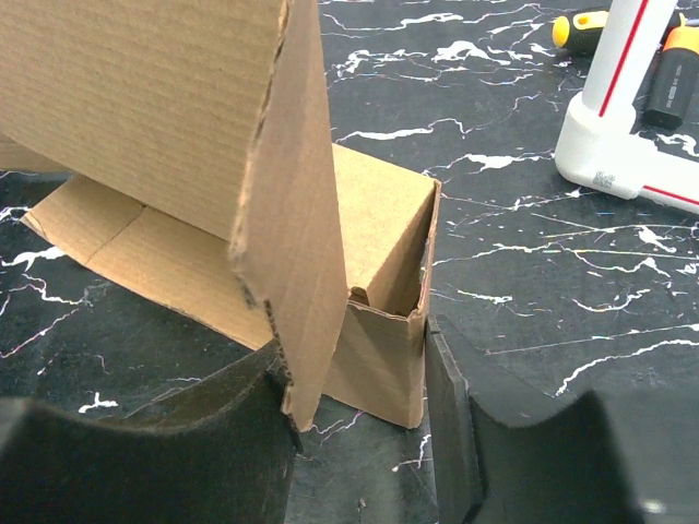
1. With a left-right mirroring error, which side of the gripper would the orange marker at 678,66 show up on in the camera image, right or left?
Left.
2. For someone facing the lens head-on, which arm, right or left, would have to reach across their body to touch the pipe at 629,164?
Right.
3. Which side of the pipe at 629,164 do I put my fingers on to slide it farther from the gripper, right or left, in the camera view?
Left.
